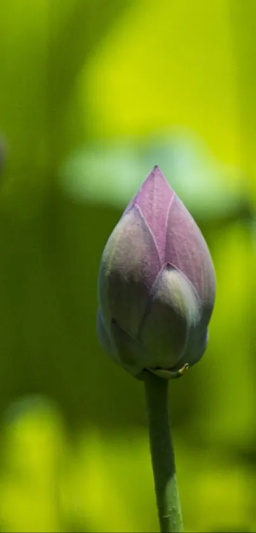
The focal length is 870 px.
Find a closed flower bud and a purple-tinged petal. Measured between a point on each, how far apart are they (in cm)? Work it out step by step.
Closed flower bud: at (156, 284), depth ≈ 41.0 cm
Purple-tinged petal: at (128, 272), depth ≈ 41.3 cm
Offset across the image ≈ 1.5 cm
Depth offset = 41.3 − 41.0 = 0.3 cm
Distance = √(offset across the image² + depth offset²) = √(1.5² + 0.3²) = 1.5 cm
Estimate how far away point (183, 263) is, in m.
0.42
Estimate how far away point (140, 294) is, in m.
0.41
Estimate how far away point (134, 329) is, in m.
0.41
